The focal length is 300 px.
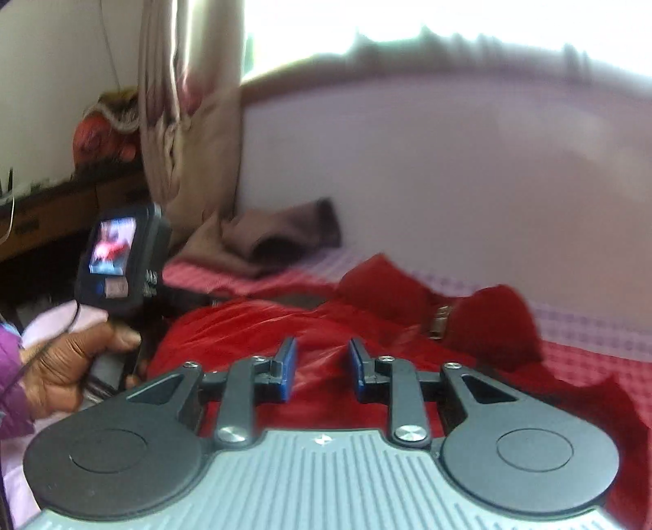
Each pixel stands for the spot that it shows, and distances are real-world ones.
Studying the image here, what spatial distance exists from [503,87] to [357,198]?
0.33 meters

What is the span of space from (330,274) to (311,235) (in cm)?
11.0

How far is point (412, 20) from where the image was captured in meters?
0.43

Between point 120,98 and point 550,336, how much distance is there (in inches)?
50.56

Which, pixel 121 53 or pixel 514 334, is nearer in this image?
pixel 514 334

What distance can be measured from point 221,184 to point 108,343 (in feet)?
2.16

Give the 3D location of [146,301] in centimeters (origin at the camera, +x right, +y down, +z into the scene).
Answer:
(-12.8, 2.0, 19.6)

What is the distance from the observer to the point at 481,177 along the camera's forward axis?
0.38m

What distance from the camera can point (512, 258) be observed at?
0.37m

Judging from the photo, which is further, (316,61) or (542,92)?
(316,61)

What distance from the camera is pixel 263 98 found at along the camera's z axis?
2.041 ft

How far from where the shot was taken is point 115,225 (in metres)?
0.20

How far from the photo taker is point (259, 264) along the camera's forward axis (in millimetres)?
521

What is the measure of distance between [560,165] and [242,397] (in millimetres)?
433

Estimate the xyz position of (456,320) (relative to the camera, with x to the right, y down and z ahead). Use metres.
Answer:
(0.121, 0.042, 0.254)

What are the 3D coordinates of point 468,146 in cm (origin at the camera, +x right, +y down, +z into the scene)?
(21.2, -18.3, 37.6)

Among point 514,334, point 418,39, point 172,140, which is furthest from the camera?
point 172,140

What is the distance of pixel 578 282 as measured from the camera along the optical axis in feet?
1.00

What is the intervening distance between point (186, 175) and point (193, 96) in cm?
21.8

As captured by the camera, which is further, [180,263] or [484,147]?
[180,263]

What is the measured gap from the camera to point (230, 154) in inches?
28.97

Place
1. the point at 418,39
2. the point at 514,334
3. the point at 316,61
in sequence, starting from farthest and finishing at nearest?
the point at 316,61
the point at 418,39
the point at 514,334

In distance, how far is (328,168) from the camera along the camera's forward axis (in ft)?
1.87
